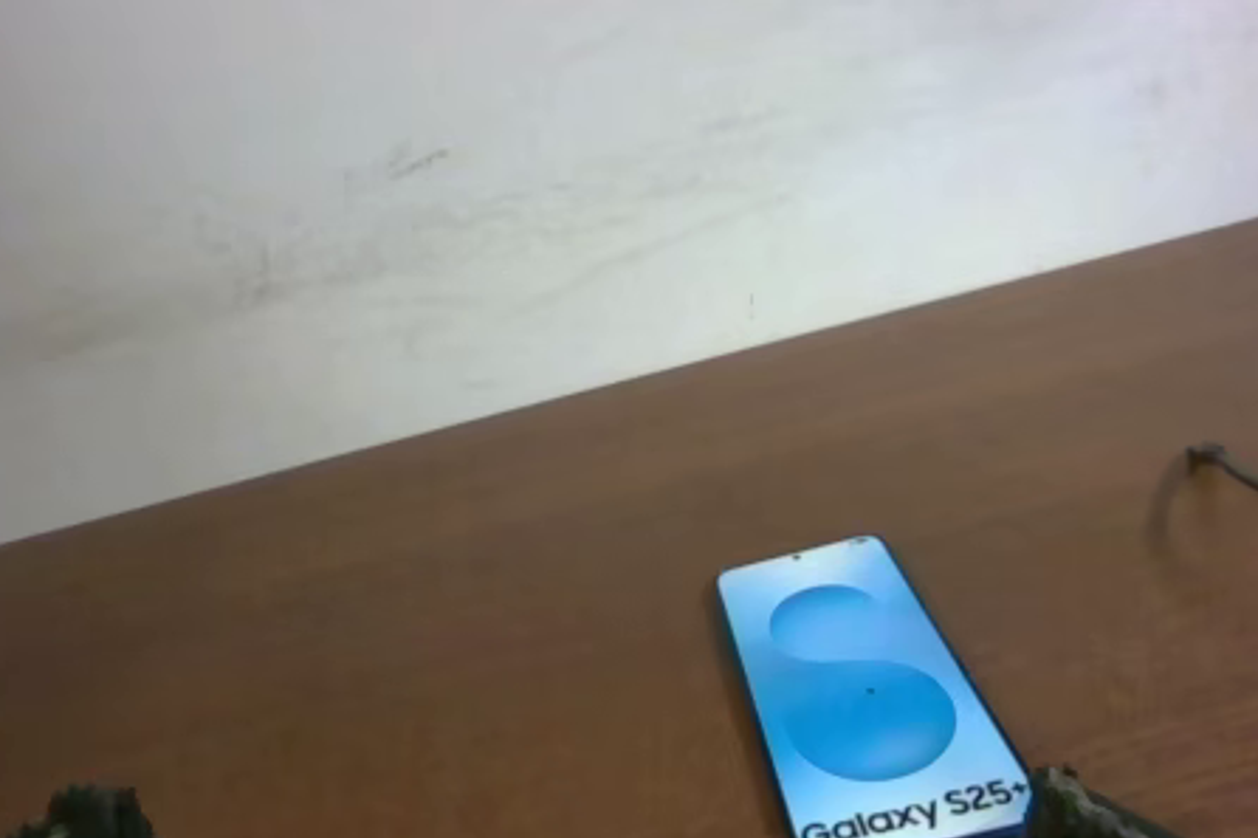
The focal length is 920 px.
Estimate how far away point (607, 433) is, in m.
0.56
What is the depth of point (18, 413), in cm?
60.2
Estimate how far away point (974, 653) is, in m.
0.34
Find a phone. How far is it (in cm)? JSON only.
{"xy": [895, 766], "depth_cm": 29.2}
